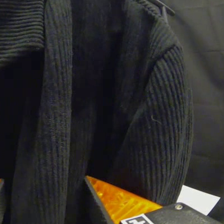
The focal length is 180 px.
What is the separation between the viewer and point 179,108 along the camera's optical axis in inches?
4.48

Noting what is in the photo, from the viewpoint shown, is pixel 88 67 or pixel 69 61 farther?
pixel 88 67

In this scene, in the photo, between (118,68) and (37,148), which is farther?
(118,68)

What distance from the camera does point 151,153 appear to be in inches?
4.46

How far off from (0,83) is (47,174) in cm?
6.8

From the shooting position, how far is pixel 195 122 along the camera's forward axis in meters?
1.117

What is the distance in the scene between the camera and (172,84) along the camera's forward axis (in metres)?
0.111

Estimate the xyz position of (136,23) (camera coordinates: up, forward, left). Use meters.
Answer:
(0.071, 0.120, -0.024)

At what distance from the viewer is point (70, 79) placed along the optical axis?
0.338 feet

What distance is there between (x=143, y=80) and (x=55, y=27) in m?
0.069

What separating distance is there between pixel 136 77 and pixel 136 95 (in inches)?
0.55

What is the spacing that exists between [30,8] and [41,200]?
13.6 centimetres

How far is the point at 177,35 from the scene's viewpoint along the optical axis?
1.168 meters

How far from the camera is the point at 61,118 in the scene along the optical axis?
99mm

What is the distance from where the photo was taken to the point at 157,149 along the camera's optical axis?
113 millimetres

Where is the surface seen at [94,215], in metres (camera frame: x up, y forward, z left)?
(-0.074, 0.097, 0.003)
